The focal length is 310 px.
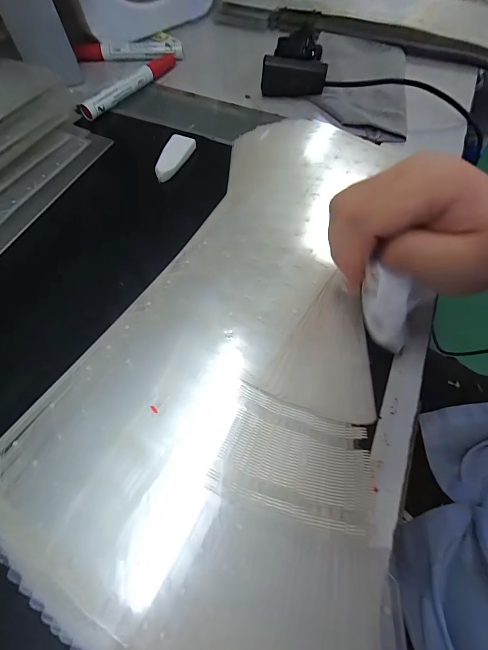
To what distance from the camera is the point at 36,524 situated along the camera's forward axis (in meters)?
0.170

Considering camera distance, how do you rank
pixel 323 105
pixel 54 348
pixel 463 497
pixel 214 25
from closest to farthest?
pixel 463 497 < pixel 323 105 < pixel 54 348 < pixel 214 25

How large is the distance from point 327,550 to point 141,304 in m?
0.194

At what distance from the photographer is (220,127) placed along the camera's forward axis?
333 millimetres

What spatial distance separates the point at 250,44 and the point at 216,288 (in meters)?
0.407

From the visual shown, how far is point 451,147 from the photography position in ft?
1.120

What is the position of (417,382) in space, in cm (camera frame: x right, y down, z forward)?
(11.7, 3.9, 21.1)

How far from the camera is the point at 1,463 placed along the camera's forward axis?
0.186 metres

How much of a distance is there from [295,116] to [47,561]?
1.396ft

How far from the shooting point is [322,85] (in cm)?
35.0

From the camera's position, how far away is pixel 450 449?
1.235 feet

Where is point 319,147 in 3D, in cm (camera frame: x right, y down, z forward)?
(7.5, -17.9, 31.5)

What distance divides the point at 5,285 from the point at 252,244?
11.59 inches

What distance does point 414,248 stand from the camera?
0.521ft

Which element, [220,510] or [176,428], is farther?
[176,428]

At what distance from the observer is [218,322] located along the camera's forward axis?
0.225 m

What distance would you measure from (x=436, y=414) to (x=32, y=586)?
0.432 metres

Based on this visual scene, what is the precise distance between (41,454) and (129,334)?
89 mm

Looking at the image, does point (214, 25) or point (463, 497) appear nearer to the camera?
point (463, 497)

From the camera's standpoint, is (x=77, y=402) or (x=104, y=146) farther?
(x=104, y=146)

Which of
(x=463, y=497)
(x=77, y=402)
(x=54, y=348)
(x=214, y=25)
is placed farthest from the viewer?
(x=214, y=25)

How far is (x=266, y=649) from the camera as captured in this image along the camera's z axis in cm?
14.9

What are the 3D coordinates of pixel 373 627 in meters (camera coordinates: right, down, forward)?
(0.064, 0.150, 0.155)
